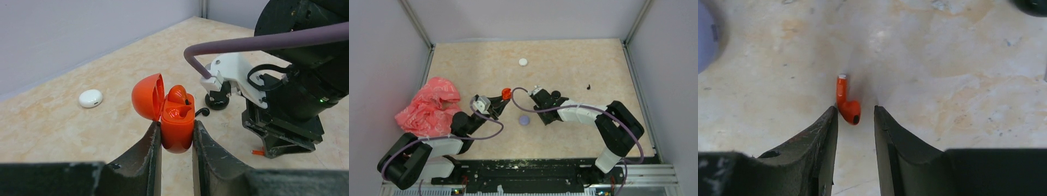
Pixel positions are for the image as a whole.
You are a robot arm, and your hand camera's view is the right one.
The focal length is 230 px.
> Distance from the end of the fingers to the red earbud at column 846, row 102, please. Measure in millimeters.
8 millimeters in a straight line.
